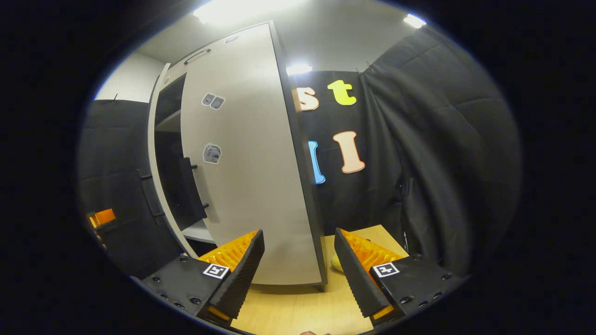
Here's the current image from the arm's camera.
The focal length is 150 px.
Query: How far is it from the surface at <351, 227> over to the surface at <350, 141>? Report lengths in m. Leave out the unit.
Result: 0.738
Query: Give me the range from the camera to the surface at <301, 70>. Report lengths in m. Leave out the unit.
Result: 1.024
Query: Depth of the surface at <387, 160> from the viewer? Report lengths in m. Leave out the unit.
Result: 1.002
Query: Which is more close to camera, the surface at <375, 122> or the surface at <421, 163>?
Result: surface at <421, 163>
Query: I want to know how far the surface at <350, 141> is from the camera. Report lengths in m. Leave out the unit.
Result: 1.014
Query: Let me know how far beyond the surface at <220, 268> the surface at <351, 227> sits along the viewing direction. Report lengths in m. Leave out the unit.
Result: 0.958
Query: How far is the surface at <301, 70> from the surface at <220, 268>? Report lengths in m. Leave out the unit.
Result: 1.446
